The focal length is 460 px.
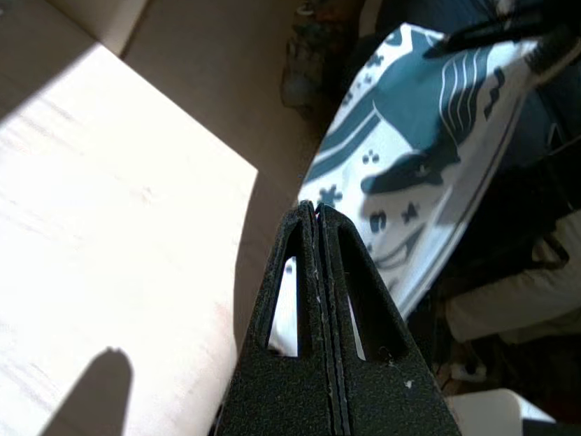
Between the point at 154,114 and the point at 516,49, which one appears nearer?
the point at 516,49

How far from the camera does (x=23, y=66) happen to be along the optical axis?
29.1 centimetres

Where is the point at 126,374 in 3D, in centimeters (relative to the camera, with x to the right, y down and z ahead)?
(-9.0, 8.6, 24.6)

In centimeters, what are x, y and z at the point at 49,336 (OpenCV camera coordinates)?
(-12.6, 6.2, 23.0)

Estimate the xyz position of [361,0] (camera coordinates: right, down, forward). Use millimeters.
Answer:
(255, -777, 1656)

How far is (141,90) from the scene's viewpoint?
0.340 meters

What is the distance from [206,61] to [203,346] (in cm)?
131.7

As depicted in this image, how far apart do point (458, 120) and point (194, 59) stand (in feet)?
4.287

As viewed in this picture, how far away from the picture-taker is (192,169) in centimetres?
33.7

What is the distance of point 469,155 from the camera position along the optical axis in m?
0.243

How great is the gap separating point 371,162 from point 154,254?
0.146 metres

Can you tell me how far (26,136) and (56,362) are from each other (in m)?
0.137

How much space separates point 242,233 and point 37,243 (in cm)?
14.0

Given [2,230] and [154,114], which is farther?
[154,114]

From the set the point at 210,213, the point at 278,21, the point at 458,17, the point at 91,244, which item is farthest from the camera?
the point at 278,21

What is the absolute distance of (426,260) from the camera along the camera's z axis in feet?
0.763

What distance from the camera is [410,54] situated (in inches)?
10.99

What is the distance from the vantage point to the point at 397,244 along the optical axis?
0.789 ft

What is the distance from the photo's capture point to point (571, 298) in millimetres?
1179

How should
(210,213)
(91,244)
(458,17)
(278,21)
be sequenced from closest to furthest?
(91,244) < (210,213) < (458,17) < (278,21)

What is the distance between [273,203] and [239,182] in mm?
33

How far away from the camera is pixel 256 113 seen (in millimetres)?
1486

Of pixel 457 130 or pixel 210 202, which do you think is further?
pixel 210 202
